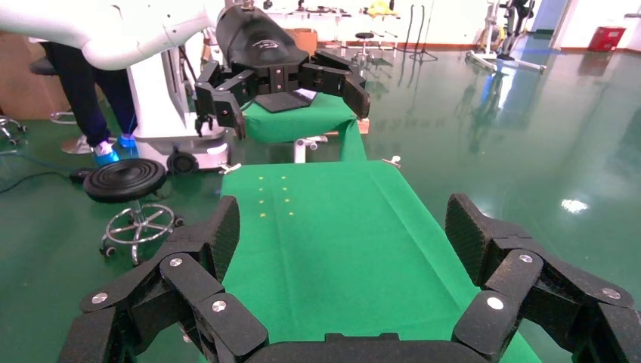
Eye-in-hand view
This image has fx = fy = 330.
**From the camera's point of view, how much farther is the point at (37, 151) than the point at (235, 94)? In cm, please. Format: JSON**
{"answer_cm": 200.2}

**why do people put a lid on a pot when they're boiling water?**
it keeps the heat in so the water boils faster.

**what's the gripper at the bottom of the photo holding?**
nothing, it's empty

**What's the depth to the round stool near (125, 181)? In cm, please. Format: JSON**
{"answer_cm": 128.3}

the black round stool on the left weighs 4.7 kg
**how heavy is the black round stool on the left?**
4.7 kg

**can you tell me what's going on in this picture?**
a black gripper hangs over a green cloth-covered surface in a room with a shiny green floor, with a white robot arm and a black round stool nearby.

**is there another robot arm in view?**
yes, there's a white robot arm with a black gripper near the top left.

